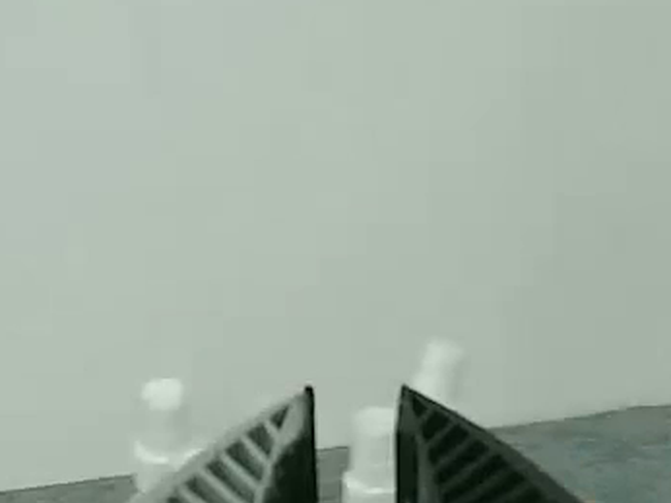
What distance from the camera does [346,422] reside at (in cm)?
56.0

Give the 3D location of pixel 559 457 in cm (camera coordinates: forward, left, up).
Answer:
(54.2, -14.1, -13.0)

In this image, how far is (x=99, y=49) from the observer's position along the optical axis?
0.458 m

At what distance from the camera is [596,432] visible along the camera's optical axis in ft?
1.875

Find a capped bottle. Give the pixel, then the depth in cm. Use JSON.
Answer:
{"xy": [367, 488], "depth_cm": 30.0}

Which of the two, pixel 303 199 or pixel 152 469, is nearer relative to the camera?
pixel 152 469

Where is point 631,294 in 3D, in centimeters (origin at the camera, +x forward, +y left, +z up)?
(57.5, -19.9, -2.9)

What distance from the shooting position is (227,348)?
52.6cm

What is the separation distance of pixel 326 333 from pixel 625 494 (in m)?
0.202

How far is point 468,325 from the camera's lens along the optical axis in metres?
0.557

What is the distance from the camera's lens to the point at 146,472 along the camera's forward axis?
1.044ft

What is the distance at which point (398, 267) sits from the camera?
20.99 inches

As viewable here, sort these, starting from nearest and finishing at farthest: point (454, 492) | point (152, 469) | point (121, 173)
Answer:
point (454, 492)
point (152, 469)
point (121, 173)

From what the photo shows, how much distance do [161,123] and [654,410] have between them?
38.4 centimetres

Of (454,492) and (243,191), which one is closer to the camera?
(454,492)

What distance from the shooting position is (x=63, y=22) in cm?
45.0

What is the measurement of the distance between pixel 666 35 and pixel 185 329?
1.102 feet

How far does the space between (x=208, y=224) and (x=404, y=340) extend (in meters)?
0.145
